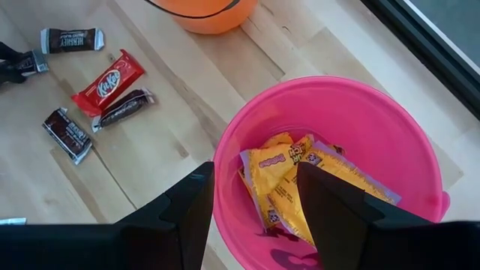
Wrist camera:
the orange bucket at x=204, y=16 gripper-relative location	Left: 0.040 m; up: 0.076 m; forward: 0.132 m.
the yellow packet at x=271, y=161 approach depth from the jaw tips	0.102 m.
the yellow packet at x=271, y=161 side-to-side offset from the fingertips	Right: 0.018 m.
L/R of the dark brown chocolate bar at x=70, y=137 w.r.t. gripper	Left.
range to the pink bucket at x=331, y=107 from gripper tips	0.111 m.
forward end effector travel left to the dark brown chocolate bar at x=70, y=137	0.167 m.
